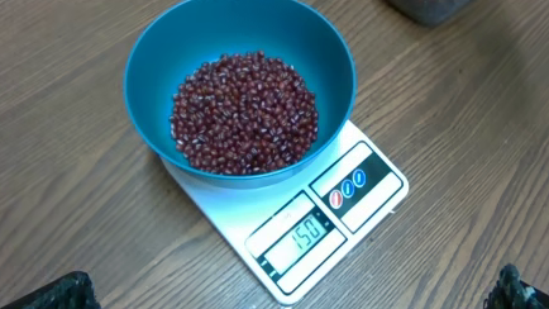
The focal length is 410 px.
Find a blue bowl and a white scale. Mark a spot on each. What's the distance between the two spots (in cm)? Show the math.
Blue bowl: at (228, 22), depth ≈ 35.3 cm
White scale: at (292, 223), depth ≈ 33.6 cm
Gap in the image plane ≈ 17.9 cm
Depth gap = 35.3 - 33.6 = 1.7 cm
Distance = √(gap in the image plane² + depth gap²) = √(17.9² + 1.7²) = 18.0 cm
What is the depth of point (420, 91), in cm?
42.7
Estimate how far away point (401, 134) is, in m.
0.402
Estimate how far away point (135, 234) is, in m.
0.343
